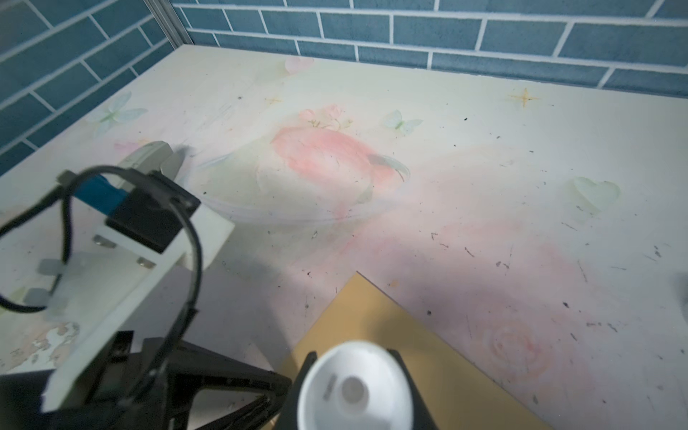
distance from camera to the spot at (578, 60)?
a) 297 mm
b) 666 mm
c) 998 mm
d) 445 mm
a
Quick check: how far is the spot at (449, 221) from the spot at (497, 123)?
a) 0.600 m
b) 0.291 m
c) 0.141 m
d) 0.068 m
c
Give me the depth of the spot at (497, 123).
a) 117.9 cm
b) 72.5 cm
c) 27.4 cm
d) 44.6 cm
c
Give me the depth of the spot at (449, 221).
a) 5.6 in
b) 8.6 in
b
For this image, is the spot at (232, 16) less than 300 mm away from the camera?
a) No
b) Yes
a
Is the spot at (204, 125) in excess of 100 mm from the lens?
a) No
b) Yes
b
